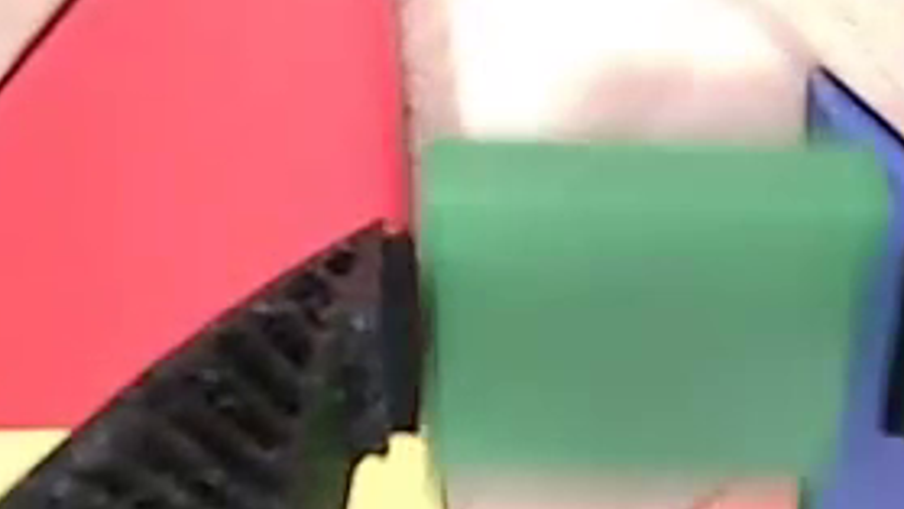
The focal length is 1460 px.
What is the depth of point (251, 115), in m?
0.137
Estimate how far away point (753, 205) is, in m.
0.125
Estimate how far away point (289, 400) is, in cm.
10.8
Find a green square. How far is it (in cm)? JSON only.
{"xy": [643, 303], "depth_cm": 12.9}
